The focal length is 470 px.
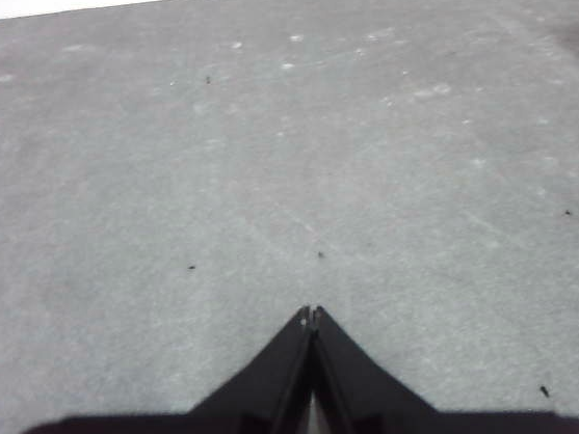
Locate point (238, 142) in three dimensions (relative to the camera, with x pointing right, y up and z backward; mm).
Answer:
(-38, 56, -360)

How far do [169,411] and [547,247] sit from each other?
8.06 inches

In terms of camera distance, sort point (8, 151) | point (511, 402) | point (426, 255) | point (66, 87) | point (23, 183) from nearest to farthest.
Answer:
point (511, 402) < point (426, 255) < point (23, 183) < point (8, 151) < point (66, 87)

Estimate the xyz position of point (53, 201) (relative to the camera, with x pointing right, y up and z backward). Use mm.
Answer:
(-155, 10, -321)

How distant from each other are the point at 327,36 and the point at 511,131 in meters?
0.248

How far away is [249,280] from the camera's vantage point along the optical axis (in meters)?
0.250

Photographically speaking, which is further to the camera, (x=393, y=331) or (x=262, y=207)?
(x=262, y=207)

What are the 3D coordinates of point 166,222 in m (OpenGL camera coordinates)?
(-0.075, -0.004, -0.294)

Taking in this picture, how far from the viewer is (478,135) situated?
1.109ft

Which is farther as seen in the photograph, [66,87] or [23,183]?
[66,87]

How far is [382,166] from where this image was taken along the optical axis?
1.049 ft

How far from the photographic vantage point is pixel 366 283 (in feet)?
0.789

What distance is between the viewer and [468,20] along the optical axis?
1.680 ft

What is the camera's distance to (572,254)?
0.794 feet

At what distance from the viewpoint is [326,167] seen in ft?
1.065

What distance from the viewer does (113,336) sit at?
23.1cm

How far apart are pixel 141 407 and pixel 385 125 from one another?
25.9cm

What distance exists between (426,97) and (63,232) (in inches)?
11.40

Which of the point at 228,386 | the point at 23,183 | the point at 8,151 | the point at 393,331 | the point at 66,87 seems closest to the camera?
the point at 228,386

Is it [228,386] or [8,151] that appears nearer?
[228,386]

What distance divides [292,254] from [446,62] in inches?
11.02

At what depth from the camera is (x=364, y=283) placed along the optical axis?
24.1cm

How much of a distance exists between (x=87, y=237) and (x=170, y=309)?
8.6 centimetres
